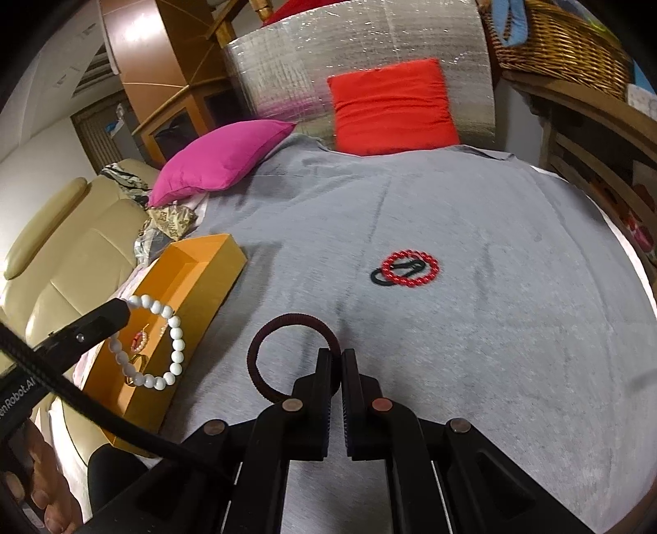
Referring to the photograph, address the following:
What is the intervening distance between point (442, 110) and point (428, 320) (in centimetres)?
73.3

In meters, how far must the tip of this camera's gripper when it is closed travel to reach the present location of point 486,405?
0.157

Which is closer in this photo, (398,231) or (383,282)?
(383,282)

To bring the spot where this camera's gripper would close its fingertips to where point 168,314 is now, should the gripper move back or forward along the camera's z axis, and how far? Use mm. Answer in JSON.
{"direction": "forward", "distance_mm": 36}

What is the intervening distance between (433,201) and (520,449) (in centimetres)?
38.5

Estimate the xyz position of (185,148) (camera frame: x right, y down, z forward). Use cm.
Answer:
(-45.0, -43.1, 58.8)

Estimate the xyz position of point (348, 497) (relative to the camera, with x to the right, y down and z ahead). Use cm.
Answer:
(1.3, 17.3, 15.8)

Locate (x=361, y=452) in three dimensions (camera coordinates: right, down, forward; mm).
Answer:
(9, 50, 66)

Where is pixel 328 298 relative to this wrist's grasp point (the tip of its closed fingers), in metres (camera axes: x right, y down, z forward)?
(-0.006, -0.026, 0.178)

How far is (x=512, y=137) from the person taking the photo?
0.683 m

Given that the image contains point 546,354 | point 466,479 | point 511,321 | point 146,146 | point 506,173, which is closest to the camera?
point 466,479

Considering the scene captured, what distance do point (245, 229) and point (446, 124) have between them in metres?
0.672

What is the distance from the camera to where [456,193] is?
1.294 ft

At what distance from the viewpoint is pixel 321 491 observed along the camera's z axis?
0.545ft

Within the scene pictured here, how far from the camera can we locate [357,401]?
83 millimetres

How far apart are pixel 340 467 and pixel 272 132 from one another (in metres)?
0.785

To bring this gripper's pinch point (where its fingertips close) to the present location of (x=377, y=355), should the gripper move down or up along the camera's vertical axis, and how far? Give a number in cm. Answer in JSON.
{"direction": "down", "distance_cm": 2.9}

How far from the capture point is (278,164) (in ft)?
1.988

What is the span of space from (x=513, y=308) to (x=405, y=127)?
0.663 meters

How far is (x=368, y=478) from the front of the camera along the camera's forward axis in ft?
0.544

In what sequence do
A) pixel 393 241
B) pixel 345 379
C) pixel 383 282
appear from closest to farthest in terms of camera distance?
pixel 345 379 < pixel 383 282 < pixel 393 241

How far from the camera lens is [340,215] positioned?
433 millimetres

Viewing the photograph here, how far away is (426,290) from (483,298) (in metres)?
0.069

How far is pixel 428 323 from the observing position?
0.247 m

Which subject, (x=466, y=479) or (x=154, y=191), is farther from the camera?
(x=154, y=191)

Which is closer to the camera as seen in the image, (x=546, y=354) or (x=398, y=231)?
(x=546, y=354)

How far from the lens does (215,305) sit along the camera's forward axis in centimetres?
35.4
